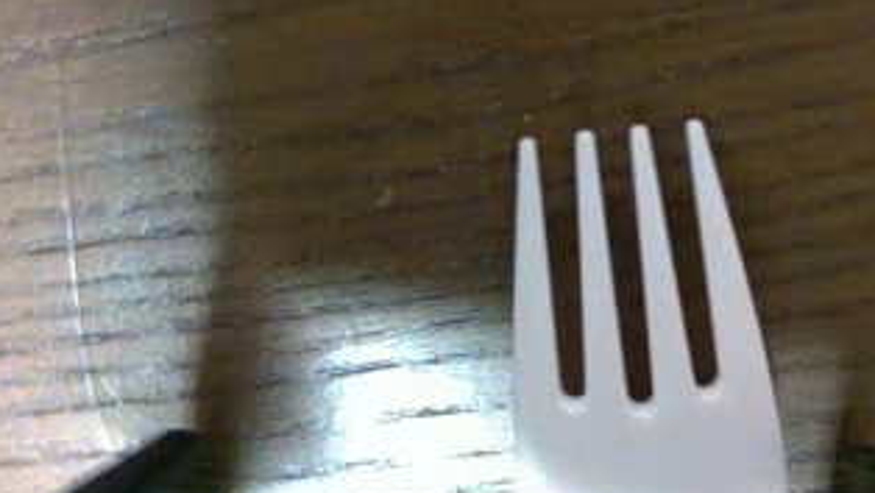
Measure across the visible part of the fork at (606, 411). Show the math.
Physical size ≈ 2.5 cm
Edges: (516, 421), (771, 395)
Apparent size = √((771 - 516)² + (421 - 395)²) = 256 px
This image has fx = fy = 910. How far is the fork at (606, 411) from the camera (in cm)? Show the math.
Depth = focal length × physical size / apparent size = 910 × 2.5 / 256 = 8.9 cm
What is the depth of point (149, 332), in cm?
9.3
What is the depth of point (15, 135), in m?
0.087
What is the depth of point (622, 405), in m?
0.087
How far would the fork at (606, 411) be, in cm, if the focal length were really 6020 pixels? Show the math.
Depth = focal length × physical size / apparent size = 6020 × 2.5 / 256 = 58.8 cm
